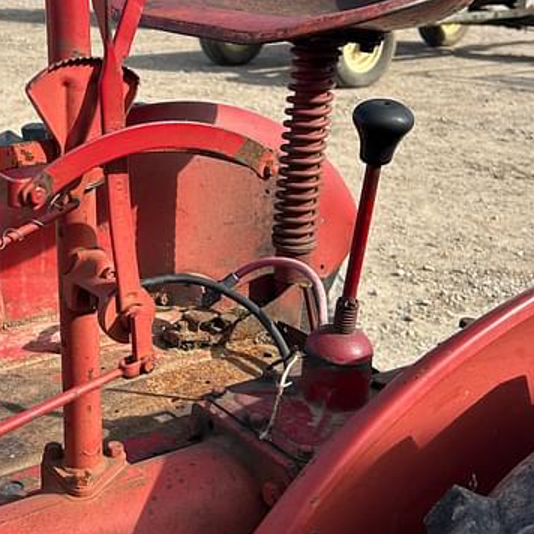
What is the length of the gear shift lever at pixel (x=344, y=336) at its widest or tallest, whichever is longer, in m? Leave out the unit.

0.28

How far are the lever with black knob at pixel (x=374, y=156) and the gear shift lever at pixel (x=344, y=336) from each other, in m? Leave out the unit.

0.17

